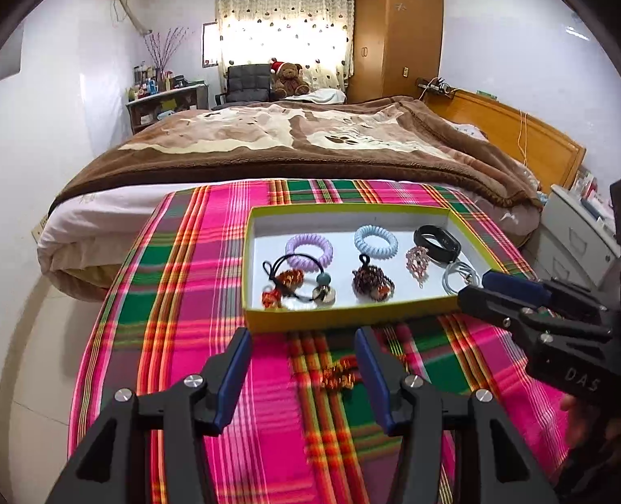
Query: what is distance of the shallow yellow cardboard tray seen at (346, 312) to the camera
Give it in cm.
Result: 18.4 centimeters.
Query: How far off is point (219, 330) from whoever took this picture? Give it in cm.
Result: 19.1 centimeters.
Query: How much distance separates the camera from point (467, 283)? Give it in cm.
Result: 24.7 centimeters.
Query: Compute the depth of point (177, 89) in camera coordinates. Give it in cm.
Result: 163.5 centimeters.
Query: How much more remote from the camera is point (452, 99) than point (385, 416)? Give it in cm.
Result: 133.2 centimeters.
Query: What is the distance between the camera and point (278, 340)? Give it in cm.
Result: 18.8 centimeters.
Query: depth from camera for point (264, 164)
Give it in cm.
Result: 51.5 centimeters.
